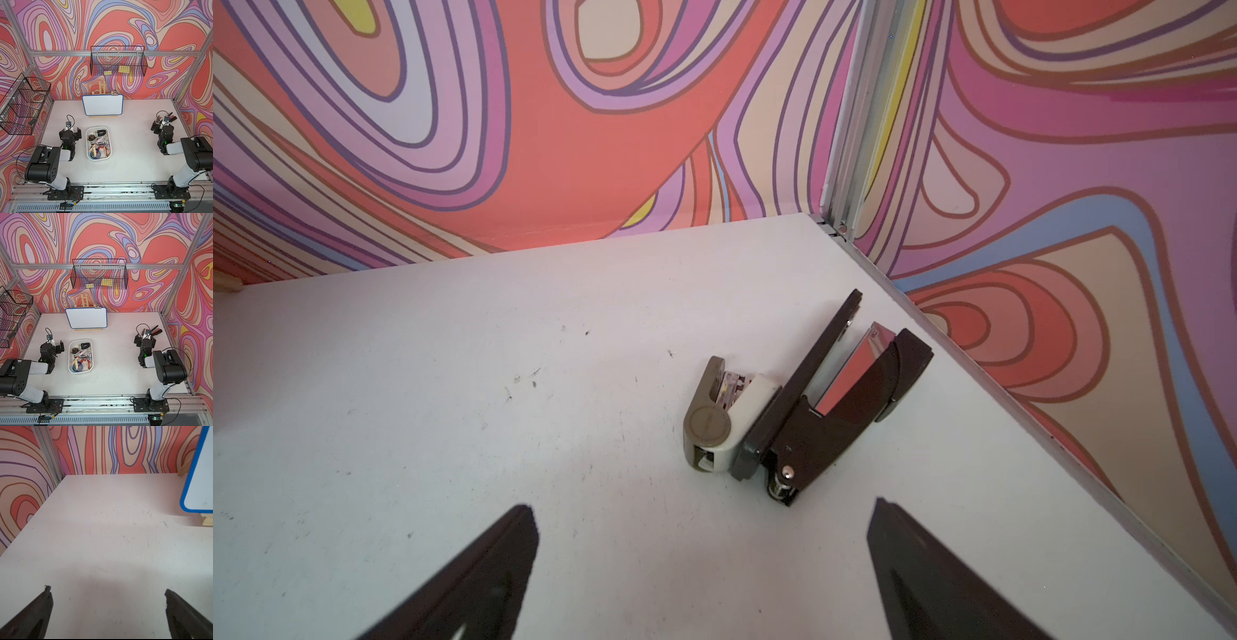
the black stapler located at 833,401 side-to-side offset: right: 74 mm
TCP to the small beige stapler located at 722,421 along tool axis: 91 mm
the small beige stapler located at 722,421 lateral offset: right: 6 mm
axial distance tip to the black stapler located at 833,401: 113 mm
